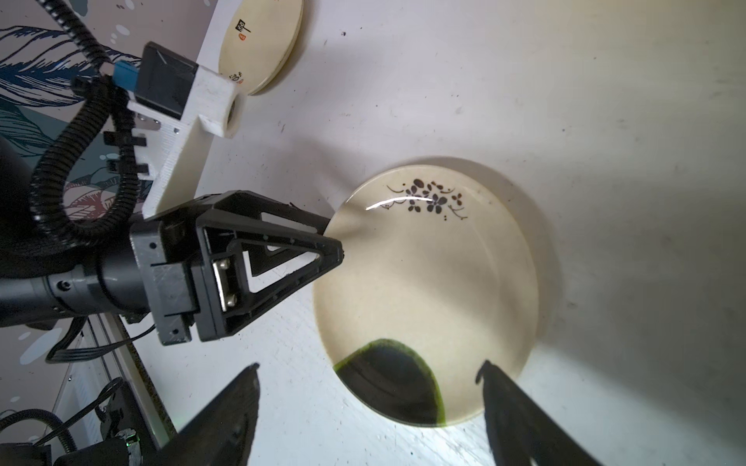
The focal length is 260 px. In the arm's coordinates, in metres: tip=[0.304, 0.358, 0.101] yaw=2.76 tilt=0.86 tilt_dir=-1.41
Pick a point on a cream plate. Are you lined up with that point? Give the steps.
Cream plate: pixel (426, 305)
Where the gripper would land if lowered vertically: (441, 346)
Gap right in the picture ≈ -0.008 m
Gap up in the picture ≈ 0.024 m
Picture right, in the arm's axes = (cos(yaw), sin(yaw)) = (cos(2.76), sin(2.76)) = (-0.928, 0.372)
Picture up, in the arm's axes = (-sin(yaw), cos(yaw)) = (-0.372, -0.928)
Move = gap right × picture right + gap up × picture up = -0.008 × (-0.928, 0.372) + 0.024 × (-0.372, -0.928) = (-0.002, -0.025) m
Target = tip + move = (0.304, 0.358) + (-0.002, -0.025) = (0.302, 0.333) m
Length of the move = √((-0.002)² + (-0.025)²) = 0.025 m
Lined up (within 0.02 m)? 0.025 ≥ 0.02, so no
